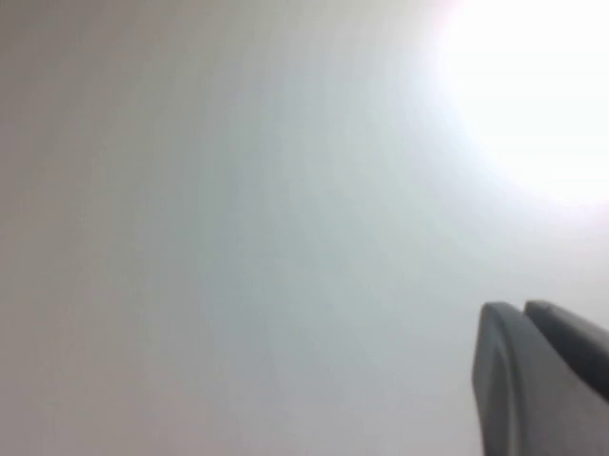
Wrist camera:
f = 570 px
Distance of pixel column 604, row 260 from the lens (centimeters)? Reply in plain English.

The camera sees pixel column 604, row 260 at a depth of 65.4 cm.

